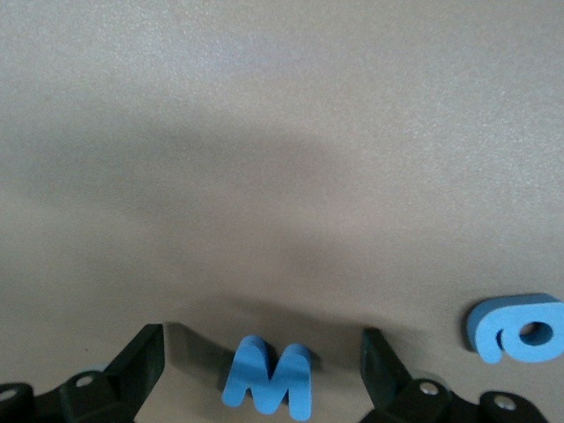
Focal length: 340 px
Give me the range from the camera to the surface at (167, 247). Roughly 14.3cm.
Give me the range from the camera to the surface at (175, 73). Roughly 12.9cm.
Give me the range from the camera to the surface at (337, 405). Roughly 14.8cm.
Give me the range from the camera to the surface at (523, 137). Roughly 12.0cm.
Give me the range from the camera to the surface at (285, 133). Roughly 12.9cm.
